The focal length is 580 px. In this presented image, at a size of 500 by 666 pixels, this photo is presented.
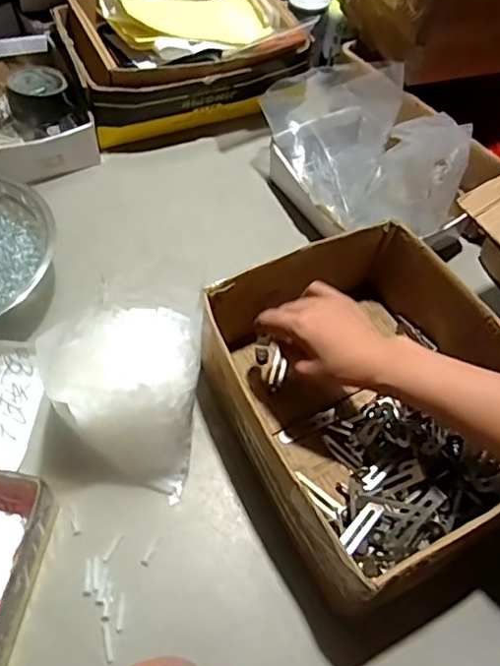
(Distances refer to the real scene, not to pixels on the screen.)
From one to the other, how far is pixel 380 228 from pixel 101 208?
15.09 inches

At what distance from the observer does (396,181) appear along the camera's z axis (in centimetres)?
75.4

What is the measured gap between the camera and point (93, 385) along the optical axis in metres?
0.543

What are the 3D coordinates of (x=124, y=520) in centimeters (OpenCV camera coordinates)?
(-12.3, 18.4, 57.6)

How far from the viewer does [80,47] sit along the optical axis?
823 mm

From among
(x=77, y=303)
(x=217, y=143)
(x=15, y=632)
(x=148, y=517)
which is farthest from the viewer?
(x=217, y=143)

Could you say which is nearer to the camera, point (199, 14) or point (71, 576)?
point (71, 576)

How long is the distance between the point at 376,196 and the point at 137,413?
44.2 cm

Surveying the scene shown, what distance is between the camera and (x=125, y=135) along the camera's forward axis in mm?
845

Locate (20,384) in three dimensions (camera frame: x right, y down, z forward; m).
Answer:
(-0.256, 0.057, 0.646)

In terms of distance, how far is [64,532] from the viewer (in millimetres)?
562

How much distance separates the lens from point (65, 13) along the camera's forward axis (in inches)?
33.66

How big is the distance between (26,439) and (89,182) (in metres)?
0.383

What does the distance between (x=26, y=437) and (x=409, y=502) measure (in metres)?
0.394

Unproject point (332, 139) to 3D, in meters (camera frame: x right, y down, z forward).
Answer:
(0.116, -0.274, 0.821)

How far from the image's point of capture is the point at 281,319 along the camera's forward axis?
55.6cm

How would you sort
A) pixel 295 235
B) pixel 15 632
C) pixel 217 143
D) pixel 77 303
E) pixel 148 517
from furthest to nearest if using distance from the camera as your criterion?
pixel 217 143, pixel 295 235, pixel 77 303, pixel 148 517, pixel 15 632

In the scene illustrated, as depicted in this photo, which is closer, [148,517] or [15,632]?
[15,632]

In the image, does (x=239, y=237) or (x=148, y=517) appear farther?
(x=239, y=237)

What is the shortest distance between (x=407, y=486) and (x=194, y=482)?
212 mm

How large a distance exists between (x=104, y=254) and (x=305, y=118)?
34.8 cm

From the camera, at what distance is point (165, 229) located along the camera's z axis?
31.14 inches

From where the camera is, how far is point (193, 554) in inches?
22.15
